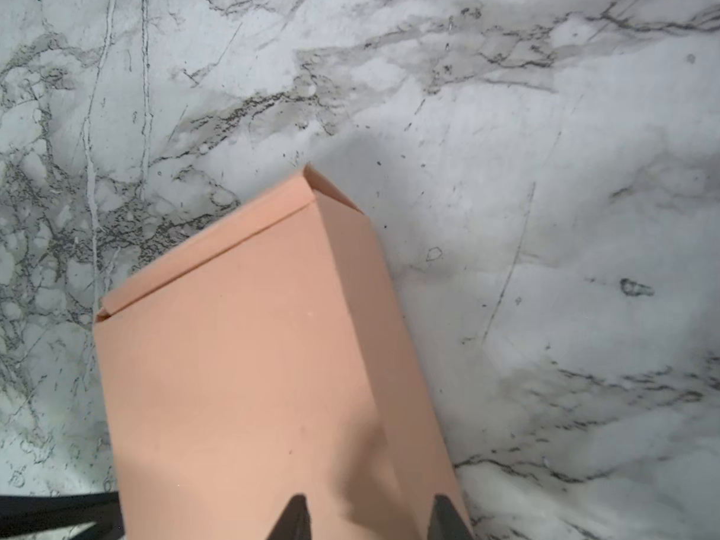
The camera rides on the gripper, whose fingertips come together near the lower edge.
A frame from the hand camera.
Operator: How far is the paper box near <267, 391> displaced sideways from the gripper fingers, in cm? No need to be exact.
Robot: Left: 3 centimeters.
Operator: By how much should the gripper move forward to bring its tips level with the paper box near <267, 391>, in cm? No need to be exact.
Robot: 3 centimeters.
